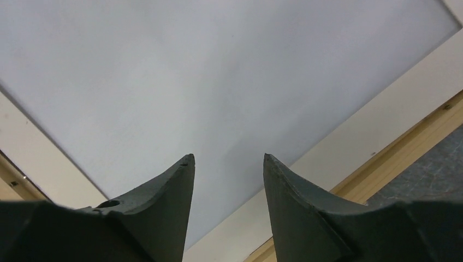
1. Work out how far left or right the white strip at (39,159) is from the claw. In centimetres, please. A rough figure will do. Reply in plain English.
It's 17cm to the left.
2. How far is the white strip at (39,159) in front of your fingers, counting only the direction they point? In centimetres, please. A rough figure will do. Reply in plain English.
3cm forward.
